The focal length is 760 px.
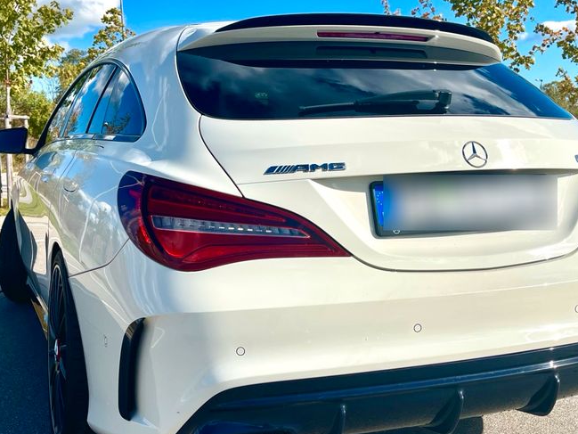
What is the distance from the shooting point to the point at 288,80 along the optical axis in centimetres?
257

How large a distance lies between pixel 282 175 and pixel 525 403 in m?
1.10

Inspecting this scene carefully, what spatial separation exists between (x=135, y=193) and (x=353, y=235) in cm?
67

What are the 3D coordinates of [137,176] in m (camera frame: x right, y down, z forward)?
(-0.47, -0.13, 2.37)

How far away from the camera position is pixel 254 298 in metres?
2.16

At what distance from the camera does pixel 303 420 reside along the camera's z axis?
86.8 inches

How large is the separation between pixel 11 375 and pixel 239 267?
101 inches

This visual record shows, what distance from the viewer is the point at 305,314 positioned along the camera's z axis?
2.19 metres

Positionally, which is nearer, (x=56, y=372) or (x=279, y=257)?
(x=279, y=257)

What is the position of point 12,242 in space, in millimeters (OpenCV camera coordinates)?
(-2050, 190, 5692)

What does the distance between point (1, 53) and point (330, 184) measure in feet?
50.7

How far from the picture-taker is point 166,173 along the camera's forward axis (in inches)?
90.1

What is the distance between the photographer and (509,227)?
2.44m

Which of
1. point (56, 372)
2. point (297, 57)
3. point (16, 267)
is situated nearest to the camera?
point (297, 57)

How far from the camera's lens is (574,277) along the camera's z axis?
2.46 meters

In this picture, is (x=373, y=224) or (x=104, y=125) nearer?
(x=373, y=224)

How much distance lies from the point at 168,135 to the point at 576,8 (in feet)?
48.6

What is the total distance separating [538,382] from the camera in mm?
2396

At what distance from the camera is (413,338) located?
228cm

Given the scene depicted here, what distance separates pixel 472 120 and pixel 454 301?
63 centimetres

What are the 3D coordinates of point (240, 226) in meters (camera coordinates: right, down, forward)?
(-0.14, 0.03, 2.20)

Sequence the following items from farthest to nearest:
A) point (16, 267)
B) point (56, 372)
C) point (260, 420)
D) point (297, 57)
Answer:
point (16, 267) > point (56, 372) > point (297, 57) > point (260, 420)

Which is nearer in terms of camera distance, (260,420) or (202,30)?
(260,420)
